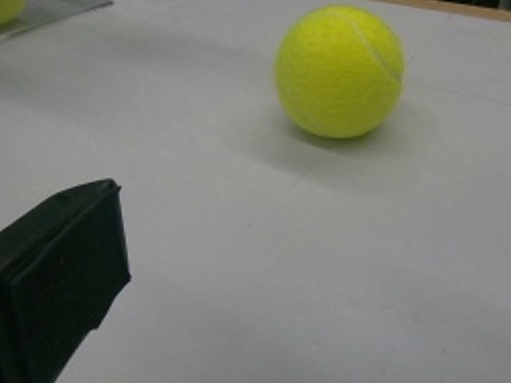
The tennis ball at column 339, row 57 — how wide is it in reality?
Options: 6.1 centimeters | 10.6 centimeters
6.1 centimeters
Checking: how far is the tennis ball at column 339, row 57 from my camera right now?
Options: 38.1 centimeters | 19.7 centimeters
19.7 centimeters
